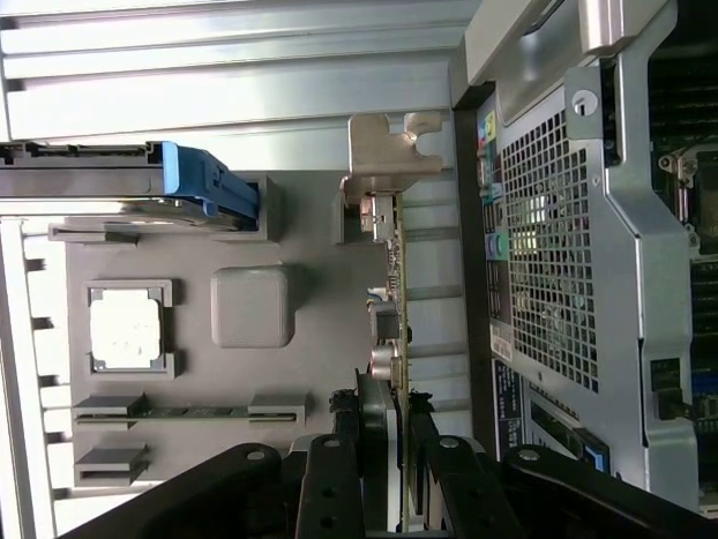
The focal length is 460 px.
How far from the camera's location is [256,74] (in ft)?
0.994

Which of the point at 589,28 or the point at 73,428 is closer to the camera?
the point at 589,28

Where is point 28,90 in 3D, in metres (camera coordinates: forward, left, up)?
(0.303, 0.223, 0.121)

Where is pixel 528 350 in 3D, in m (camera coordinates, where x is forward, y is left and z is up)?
(0.236, -0.088, -0.042)

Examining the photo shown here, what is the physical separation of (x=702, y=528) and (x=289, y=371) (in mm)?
253

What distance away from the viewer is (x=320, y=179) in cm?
30.0

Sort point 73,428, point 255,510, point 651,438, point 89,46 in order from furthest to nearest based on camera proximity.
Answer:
point 89,46 > point 73,428 > point 651,438 > point 255,510

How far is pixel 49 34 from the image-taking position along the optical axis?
30.1cm

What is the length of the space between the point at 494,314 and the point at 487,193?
0.075 meters

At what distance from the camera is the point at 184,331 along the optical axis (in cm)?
30.1

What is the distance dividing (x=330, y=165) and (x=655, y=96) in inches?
8.30

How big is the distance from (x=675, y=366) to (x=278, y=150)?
25.0cm

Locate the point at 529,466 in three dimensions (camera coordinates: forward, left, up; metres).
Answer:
(0.096, -0.036, -0.042)

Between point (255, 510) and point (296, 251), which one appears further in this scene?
point (296, 251)

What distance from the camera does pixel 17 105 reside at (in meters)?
0.302

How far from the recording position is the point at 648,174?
156 millimetres

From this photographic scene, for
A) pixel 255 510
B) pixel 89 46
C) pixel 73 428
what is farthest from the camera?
pixel 89 46

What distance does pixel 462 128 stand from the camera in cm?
28.9

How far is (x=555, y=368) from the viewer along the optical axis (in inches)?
8.07

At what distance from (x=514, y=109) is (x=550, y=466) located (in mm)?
192

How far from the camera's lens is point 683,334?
0.142 m

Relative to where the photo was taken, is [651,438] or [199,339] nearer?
[651,438]

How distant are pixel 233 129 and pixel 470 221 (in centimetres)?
16.8
